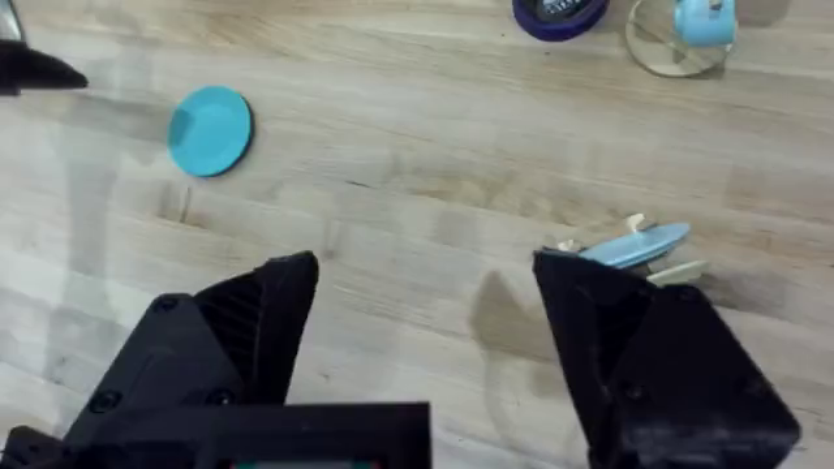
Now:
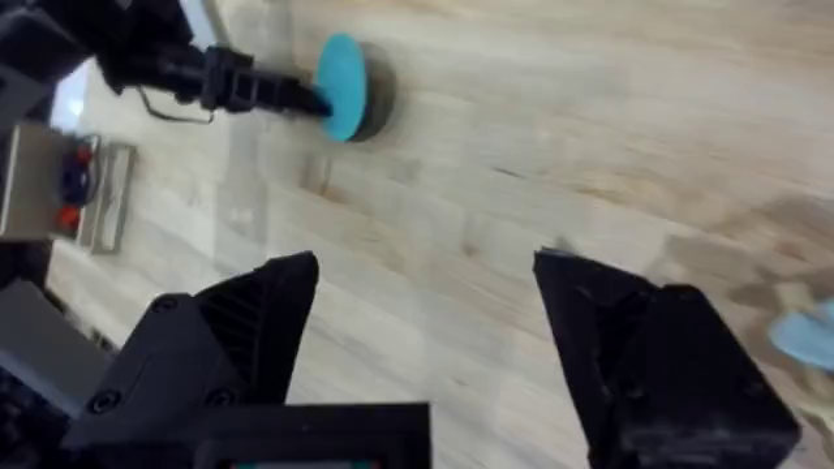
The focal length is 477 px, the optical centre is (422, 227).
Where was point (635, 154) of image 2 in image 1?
[455, 161]
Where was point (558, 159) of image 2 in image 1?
[398, 170]
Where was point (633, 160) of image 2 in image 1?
[455, 166]
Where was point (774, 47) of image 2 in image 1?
[538, 81]
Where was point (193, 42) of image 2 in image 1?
hidden
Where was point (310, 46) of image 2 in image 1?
[167, 85]
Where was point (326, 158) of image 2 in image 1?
[186, 186]
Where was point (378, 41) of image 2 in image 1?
[236, 80]
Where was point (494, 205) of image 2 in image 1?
[348, 212]
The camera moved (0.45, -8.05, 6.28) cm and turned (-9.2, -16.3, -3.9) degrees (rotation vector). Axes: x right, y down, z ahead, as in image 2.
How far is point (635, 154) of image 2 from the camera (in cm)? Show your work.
Match in image 1: (455, 161)
Lens distortion: small
With the camera's turn undone = (455, 161) rotated by (9.2, 16.3, 3.9) degrees = (610, 80)
Shift in y = 80 - 154 = -74 px
Pixels from centre = 80 - 227 = -147 px
Depth = (focal length · move down - pixels from centre · move ahead) / shift = (477 · (-8.05) - (-147) · 6.28) / (-74) = (-3839.85 - (-923.16)) / (-74) = -2916.69 / (-74) = 39.4 cm
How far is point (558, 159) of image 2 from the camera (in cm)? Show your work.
Match in image 1: (398, 170)
Lens distortion: small
With the camera's turn undone = (398, 170) rotated by (9.2, 16.3, 3.9) degrees = (545, 90)
Shift in y = 90 - 159 = -69 px
Pixels from centre = 90 - 227 = -137 px
Depth = (focal length · move down - pixels from centre · move ahead) / shift = (477 · (-8.05) - (-137) · 6.28) / (-69) = (-3839.85 - (-860.36)) / (-69) = -2979.49 / (-69) = 43.2 cm
